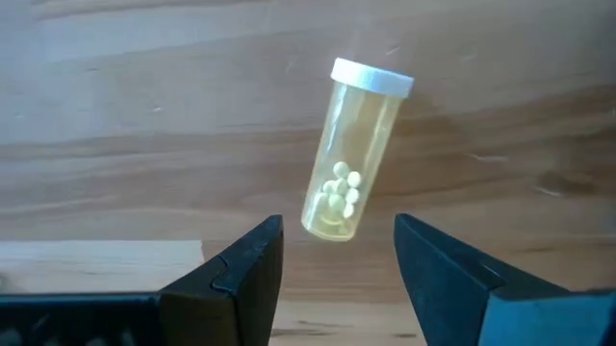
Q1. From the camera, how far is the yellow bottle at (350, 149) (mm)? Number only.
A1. 119

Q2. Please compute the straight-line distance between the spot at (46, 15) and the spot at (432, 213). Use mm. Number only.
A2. 190

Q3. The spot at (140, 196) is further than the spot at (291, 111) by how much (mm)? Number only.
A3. 24

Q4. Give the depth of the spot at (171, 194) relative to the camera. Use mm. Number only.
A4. 150

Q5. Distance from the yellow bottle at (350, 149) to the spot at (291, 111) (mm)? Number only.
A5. 31

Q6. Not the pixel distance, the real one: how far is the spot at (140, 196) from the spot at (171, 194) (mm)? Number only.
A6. 18

